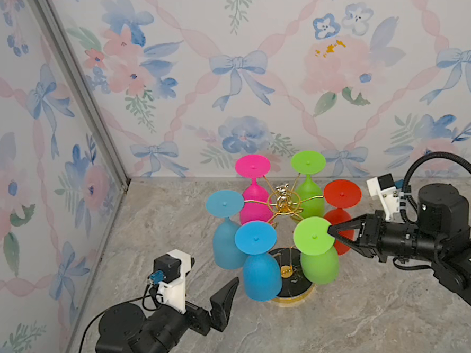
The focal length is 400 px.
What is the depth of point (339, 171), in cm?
125.8
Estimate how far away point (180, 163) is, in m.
1.223
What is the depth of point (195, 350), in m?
0.898
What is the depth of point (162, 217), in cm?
114.5
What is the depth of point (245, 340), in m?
0.914
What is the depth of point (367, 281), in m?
1.013
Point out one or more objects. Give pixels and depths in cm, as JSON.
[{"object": "bright blue wine glass", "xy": [262, 273], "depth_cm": 77.4}, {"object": "teal blue wine glass", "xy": [225, 204], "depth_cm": 77.2}, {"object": "pink wine glass", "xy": [257, 205], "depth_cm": 77.6}]
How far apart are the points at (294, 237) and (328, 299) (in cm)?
32.5
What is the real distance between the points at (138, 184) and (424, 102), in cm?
87.7
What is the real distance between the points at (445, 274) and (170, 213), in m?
0.826
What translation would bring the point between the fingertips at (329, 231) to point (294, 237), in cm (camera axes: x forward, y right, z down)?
0.6, -6.3, 1.2
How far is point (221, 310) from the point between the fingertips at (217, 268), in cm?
10.1
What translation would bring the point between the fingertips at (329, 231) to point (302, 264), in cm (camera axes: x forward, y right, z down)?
9.5, -4.4, 7.0
